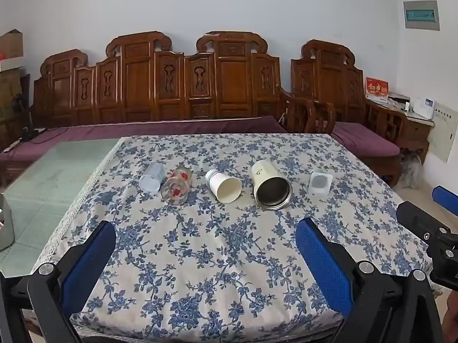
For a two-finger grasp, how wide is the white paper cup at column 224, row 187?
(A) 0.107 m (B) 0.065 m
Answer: B
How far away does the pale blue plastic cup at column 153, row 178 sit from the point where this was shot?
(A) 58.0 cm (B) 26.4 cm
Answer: A
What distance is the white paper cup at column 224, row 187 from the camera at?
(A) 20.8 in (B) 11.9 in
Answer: A
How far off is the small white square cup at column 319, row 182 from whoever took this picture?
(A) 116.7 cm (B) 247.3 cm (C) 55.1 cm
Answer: C
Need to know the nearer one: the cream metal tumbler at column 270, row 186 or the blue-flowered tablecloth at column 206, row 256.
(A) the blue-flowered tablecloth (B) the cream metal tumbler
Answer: A
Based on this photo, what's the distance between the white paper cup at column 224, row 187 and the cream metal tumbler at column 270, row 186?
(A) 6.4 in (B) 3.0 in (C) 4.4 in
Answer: C
